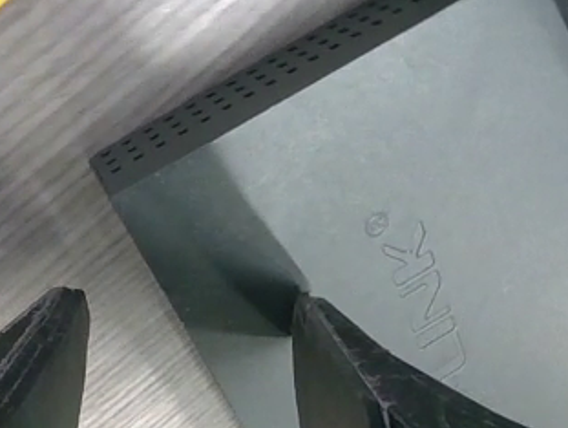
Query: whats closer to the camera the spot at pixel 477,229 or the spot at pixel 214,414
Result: the spot at pixel 477,229
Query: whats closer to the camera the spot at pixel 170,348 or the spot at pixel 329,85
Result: the spot at pixel 329,85
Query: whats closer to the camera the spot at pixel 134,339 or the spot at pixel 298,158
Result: the spot at pixel 298,158
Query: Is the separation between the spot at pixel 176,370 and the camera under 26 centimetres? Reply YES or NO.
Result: YES
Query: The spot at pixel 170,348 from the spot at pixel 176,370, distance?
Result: 0.7 centimetres
